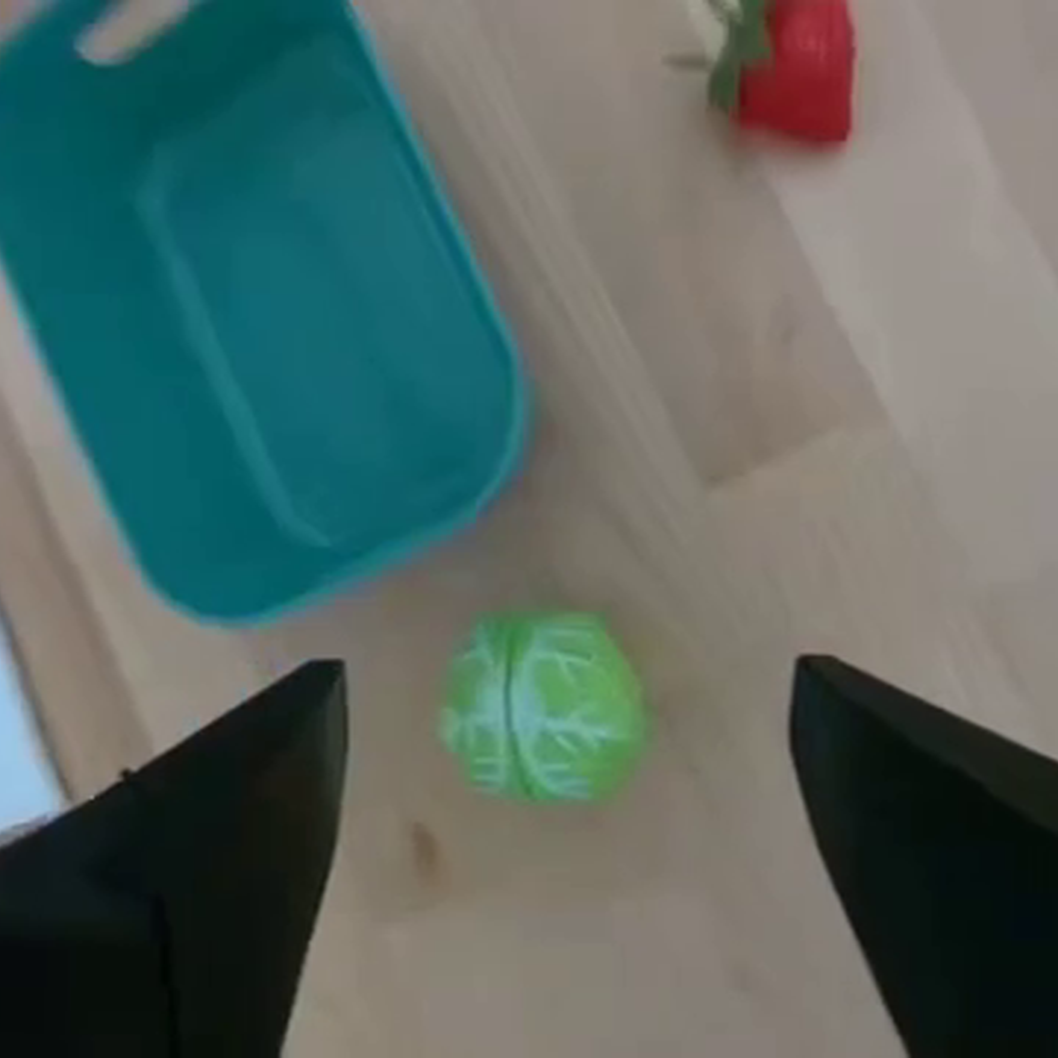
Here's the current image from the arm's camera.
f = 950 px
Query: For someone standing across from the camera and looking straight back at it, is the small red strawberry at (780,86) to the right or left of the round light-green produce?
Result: left
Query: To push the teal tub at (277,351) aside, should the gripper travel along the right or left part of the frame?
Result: left
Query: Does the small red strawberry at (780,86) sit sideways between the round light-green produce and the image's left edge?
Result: no
